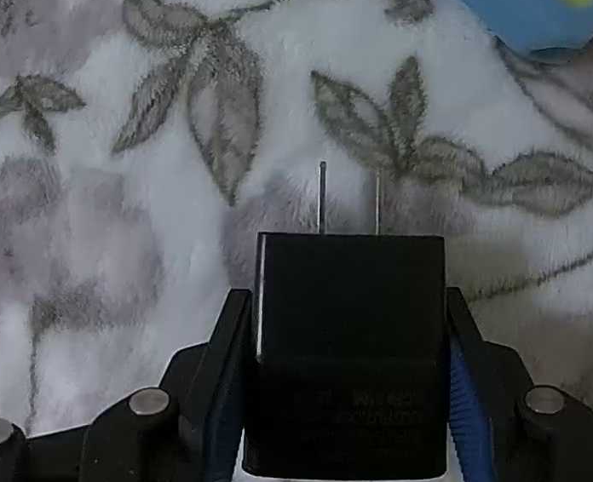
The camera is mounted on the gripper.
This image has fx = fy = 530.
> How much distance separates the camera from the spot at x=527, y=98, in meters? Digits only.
0.105
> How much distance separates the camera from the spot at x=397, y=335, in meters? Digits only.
0.098
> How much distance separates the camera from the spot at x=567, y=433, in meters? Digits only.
0.067
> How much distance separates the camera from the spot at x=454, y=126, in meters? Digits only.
0.107
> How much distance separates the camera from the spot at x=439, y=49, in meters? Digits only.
0.106
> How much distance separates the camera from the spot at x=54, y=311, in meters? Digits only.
0.113
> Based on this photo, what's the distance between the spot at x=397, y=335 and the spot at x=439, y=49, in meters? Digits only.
0.062
